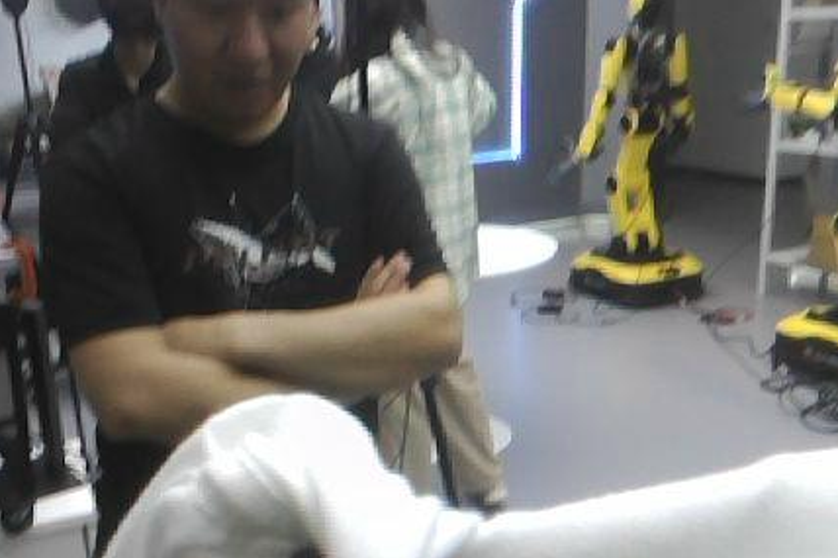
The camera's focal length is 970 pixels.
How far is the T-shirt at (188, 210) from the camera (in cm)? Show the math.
Real size ≈ 43.3 cm
Edge pixels: (42, 233), (413, 175)
Apparent size = √((413 − 42)² + (233 − 175)²) = 376 px
Depth = focal length × real size ÷ apparent size = 970 × 43.3 ÷ 376 = 111.7 cm
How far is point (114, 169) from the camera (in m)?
1.038
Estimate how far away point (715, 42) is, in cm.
578.2
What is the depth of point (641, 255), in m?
5.152
